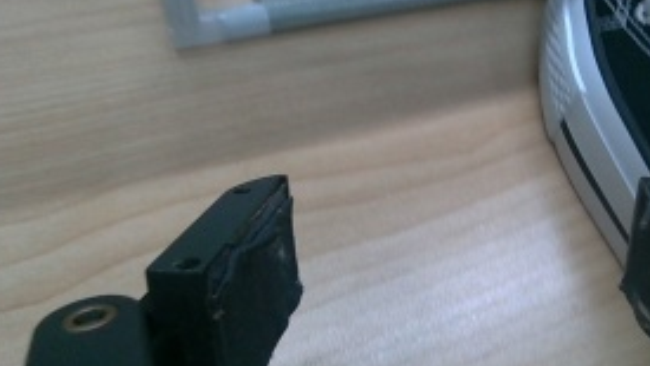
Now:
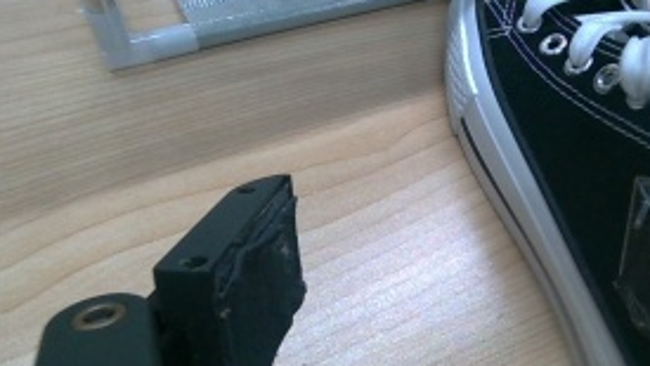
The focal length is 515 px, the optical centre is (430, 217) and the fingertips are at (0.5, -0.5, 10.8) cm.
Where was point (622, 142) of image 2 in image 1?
out of view
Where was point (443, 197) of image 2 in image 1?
[535, 210]
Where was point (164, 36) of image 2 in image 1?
[235, 16]
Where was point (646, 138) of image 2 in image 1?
out of view
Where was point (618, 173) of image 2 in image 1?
out of view
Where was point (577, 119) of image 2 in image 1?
out of view
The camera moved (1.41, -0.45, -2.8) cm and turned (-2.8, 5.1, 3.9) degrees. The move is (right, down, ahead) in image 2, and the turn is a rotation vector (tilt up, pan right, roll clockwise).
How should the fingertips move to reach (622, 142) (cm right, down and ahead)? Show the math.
In image 1: out of view, so can't triangulate
Depth ≈ 16.1 cm
Right of the camera = (x − centre x) × depth / focal length = (622 − 430) × 16.1 / 515 = 6.0 cm
Down from the camera = (y − centre y) × depth / focal length = (142 − 217) × 16.1 / 515 = -2.3 cm
From the fingertips = (right, down, depth) − fingertips = (6.0, -2.3, 16.1) − (0.5, -0.5, 10.8) = (5.5, -1.8, 5.3) cm
Between the fingers? no
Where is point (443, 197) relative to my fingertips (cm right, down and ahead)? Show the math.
In image 1: (535, 210)
Lens distortion: small
With the camera's turn undone = (535, 210) rotated by (2.8, -5.1, -3.9) degrees = (487, 180)
Parallax in x = 487 − 443 = 44 px
Pixels from centre = 487 − 430 = 57 px
Depth = (focal length × move right − pixels from centre × move ahead) / parallax = (515 × 1.41 − 57 × (-2.8)) / 44 = (726.15 − (-159.6)) / 44 = 885.75 / 44 = 20.1 cm
Right of the camera = (x − centre x) × depth / focal length = (443 − 430) × 20.1 / 515 = 0.5 cm
Down from the camera = (y − centre y) × depth / focal length = (197 − 217) × 20.1 / 515 = -0.8 cm
From the fingertips = (right, down, depth) − fingertips = (0.5, -0.8, 20.1) − (0.5, -0.5, 10.8) = (0.0, -0.3, 9.3) cm
Between the fingers? no
